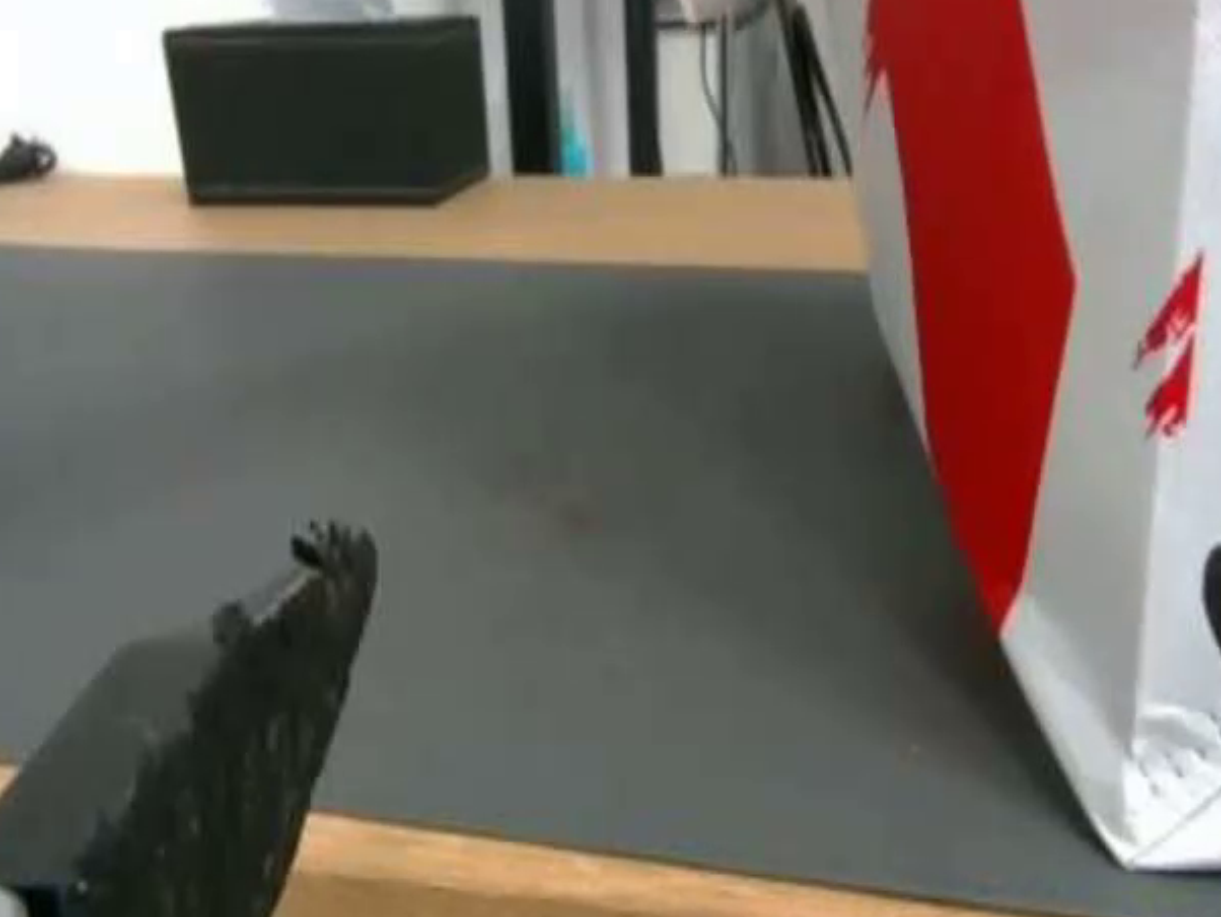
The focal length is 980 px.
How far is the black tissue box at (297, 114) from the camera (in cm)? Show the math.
Physical size ≈ 22.6 cm
Edge pixels: (175, 118), (483, 109)
Size in pixels = √((483 - 175)² + (118 - 109)²) = 308 px
Distance from the camera = focal length · physical size / size in pixels = 980 · 22.6 / 308 = 71.9 cm
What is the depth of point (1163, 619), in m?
0.184
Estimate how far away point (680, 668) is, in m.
0.265
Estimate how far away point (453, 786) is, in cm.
23.2
